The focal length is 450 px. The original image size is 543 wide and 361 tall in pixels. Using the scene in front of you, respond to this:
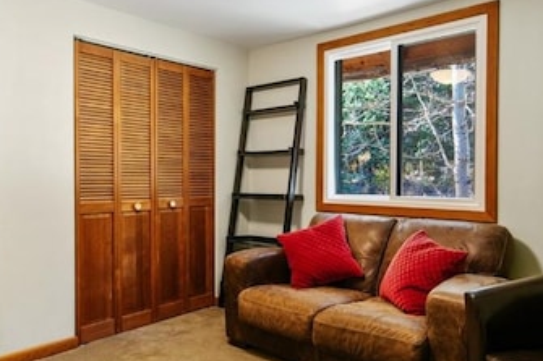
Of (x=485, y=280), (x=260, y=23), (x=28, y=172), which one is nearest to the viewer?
(x=485, y=280)

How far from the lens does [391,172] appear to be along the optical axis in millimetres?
3342

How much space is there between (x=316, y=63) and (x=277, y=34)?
42cm

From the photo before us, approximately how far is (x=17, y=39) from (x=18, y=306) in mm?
1647

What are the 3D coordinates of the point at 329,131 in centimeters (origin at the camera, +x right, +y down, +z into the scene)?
(48, -40, 369)

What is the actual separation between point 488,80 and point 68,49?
2739mm

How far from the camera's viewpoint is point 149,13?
11.0ft

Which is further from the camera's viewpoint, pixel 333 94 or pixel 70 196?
pixel 333 94

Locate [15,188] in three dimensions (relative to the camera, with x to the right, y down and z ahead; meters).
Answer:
(-1.57, 0.05, 2.78)

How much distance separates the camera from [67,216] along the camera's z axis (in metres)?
3.03

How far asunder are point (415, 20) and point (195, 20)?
1638mm

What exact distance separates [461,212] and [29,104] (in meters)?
2.84

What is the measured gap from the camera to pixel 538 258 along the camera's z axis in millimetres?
2642

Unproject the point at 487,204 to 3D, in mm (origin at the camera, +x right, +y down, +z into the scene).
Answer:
(1349, 151, 2827)

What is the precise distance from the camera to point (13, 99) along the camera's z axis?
277 cm

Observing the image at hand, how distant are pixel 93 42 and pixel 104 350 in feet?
6.93

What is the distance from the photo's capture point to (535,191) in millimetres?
2659

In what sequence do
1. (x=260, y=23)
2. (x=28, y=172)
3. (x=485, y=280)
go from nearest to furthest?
(x=485, y=280), (x=28, y=172), (x=260, y=23)

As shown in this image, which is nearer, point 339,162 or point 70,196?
point 70,196

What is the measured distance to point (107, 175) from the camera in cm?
328

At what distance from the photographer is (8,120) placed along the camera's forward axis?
2.75m

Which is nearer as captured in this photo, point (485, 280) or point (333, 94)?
point (485, 280)

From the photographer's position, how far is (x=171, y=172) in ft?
12.2
